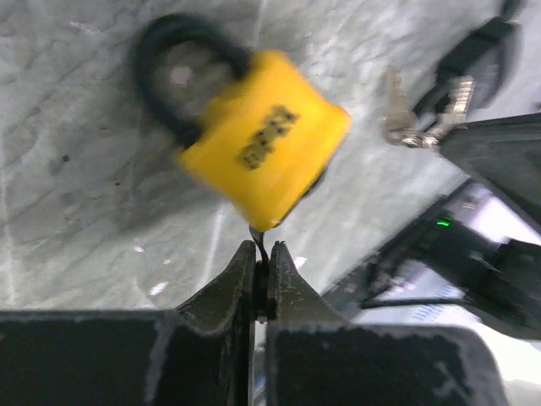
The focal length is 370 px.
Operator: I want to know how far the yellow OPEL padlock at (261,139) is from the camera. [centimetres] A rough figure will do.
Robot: Somewhere near 11 cm.
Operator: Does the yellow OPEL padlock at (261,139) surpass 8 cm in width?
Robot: nope
